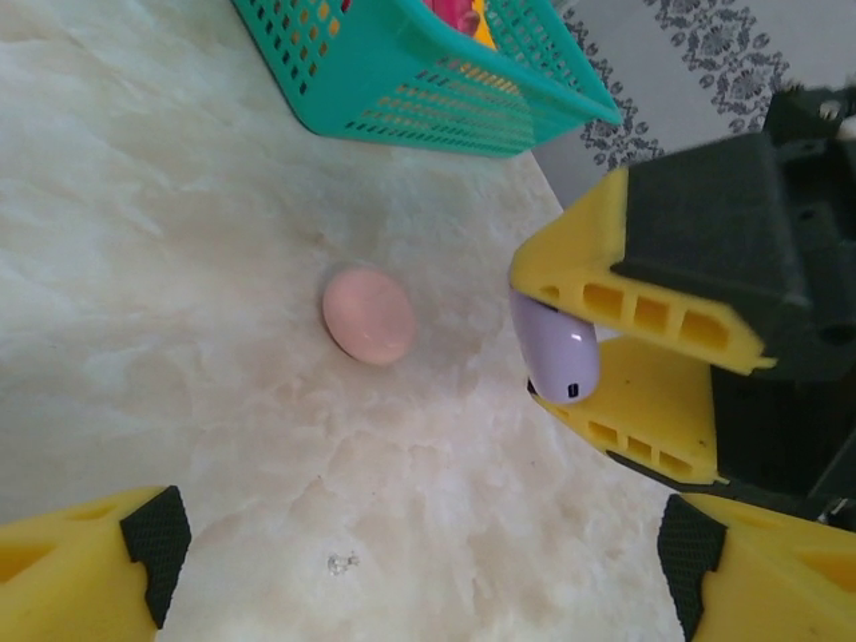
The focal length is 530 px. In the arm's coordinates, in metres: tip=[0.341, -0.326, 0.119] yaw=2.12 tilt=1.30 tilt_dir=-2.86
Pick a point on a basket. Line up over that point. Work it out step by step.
Basket: pixel (376, 72)
Spot straight below the gripper: (175, 616)
Offset right in the image ≈ -0.005 m (as if seen from straight overhead; perspective puts the point's pixel right of the landing spot)
Offset up in the image ≈ 0.234 m
Image right, in the arm's axes = (cos(yaw), sin(yaw)) = (cos(2.12), sin(2.12)) = (-0.522, 0.853)
Image up, in the arm's axes = (-sin(yaw), cos(yaw)) = (-0.853, -0.522)
Move = offset right × image right + offset up × image up = -0.005 × (-0.522, 0.853) + 0.234 × (-0.853, -0.522) = (-0.197, -0.126) m
New position = tip + move = (0.341, -0.326) + (-0.197, -0.126) = (0.144, -0.452) m
Distance to move = √((-0.197)² + (-0.126)²) = 0.234 m
Lined up before the move (within 0.02 m)? 0.234 ≥ 0.02, so no
